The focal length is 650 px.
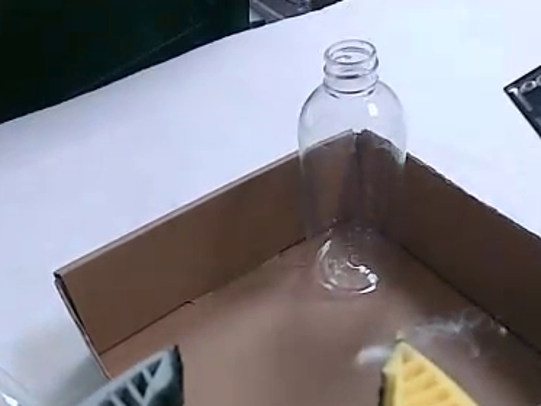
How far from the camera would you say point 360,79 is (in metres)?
0.247

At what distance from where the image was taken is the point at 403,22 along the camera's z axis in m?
0.512

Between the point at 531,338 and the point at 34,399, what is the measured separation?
0.695ft

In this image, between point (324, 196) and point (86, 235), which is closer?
point (324, 196)

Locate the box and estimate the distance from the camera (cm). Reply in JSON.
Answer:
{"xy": [514, 261], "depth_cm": 26.7}

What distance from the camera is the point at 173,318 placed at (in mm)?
304

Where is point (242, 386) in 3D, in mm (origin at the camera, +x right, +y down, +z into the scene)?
(-12, 78, 273)

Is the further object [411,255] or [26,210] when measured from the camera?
[26,210]

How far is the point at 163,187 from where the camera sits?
38.7cm

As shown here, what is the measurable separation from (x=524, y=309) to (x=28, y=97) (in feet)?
1.613

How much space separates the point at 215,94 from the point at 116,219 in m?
0.136

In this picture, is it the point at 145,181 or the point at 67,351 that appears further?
the point at 145,181

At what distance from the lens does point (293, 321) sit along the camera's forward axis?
11.74 inches

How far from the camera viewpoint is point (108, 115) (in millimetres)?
455

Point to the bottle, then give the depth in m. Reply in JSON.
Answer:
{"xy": [350, 160], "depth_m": 0.267}

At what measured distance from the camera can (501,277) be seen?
0.277 meters

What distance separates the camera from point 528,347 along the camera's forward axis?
276 millimetres

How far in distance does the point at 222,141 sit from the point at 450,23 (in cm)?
20.5

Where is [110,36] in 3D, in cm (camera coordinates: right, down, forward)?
(-15.1, -15.6, 61.9)
